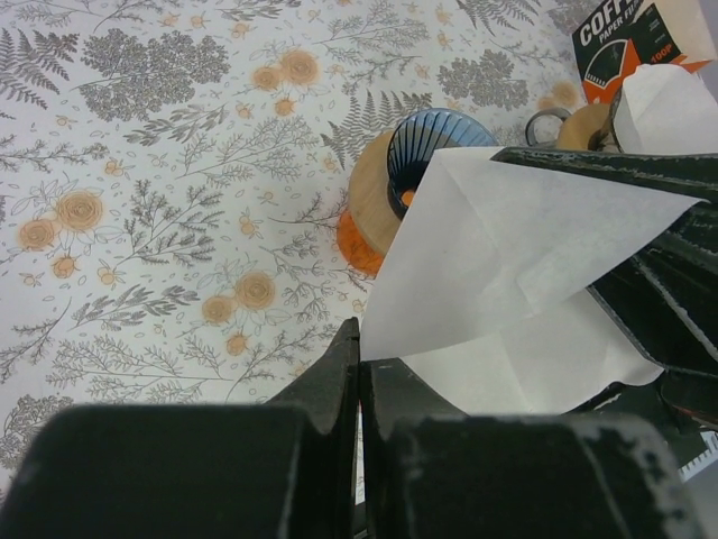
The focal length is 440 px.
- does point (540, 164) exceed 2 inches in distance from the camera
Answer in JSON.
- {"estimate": true}
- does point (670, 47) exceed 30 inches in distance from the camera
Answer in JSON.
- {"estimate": false}
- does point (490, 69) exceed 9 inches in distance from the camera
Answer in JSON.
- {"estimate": true}
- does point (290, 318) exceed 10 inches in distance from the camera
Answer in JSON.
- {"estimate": true}
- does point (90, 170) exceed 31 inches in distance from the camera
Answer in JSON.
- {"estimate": false}
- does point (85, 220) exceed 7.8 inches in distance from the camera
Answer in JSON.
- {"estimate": true}
